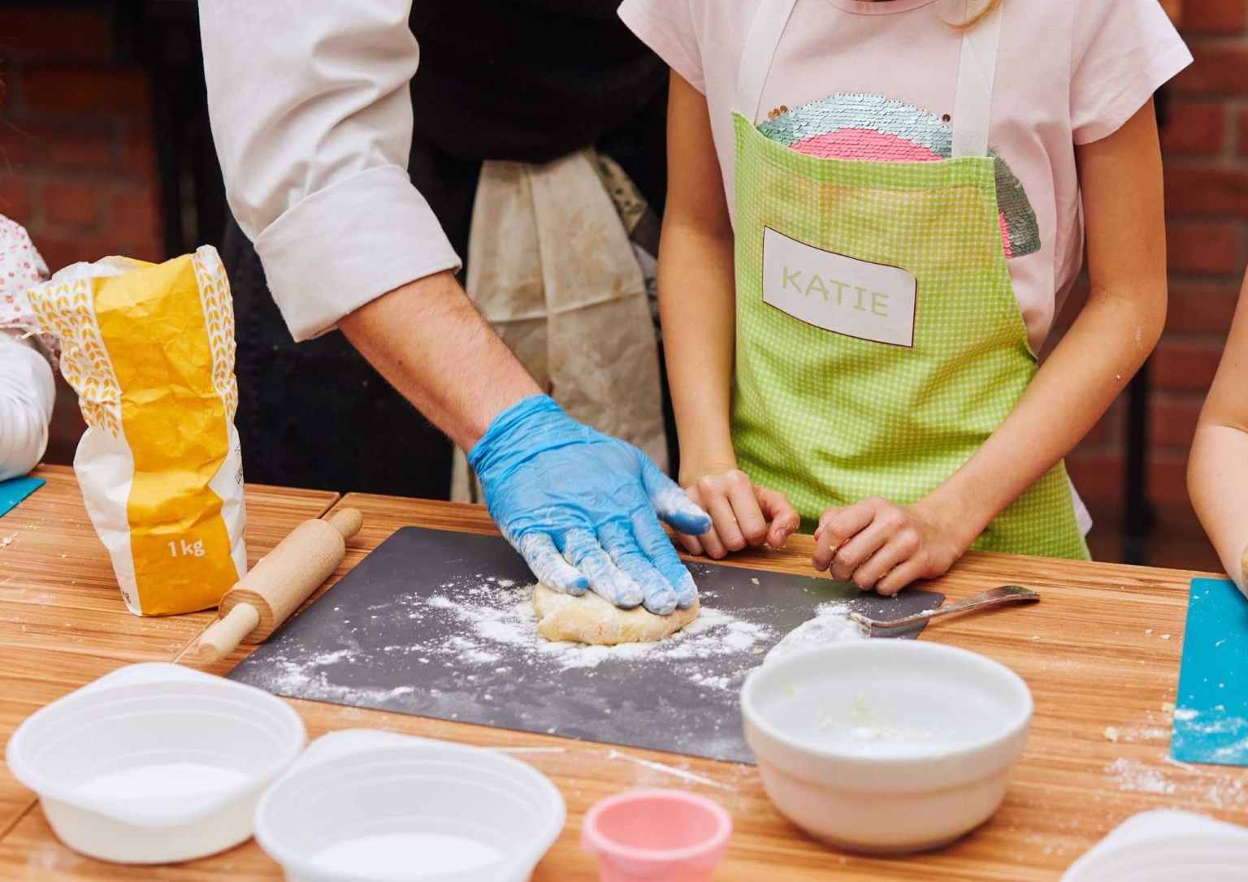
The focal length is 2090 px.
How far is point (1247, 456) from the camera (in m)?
1.349
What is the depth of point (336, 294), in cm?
135.3
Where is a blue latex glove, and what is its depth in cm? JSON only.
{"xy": [586, 508], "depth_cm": 127.8}
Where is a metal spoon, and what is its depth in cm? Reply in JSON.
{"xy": [957, 607], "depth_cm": 122.2}
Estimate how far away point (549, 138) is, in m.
1.620
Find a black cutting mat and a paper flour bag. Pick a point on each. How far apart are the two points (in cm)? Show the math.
Black cutting mat: at (528, 681), depth ~ 114.4 cm
Paper flour bag: at (155, 421), depth ~ 120.0 cm
Difference in the image plane ~ 25.9 cm
Depth difference = 120.0 - 114.4 = 5.6 cm
Distance = sqrt(difference in the image plane**2 + depth difference**2) = sqrt(25.9**2 + 5.6**2) = 26.5 cm
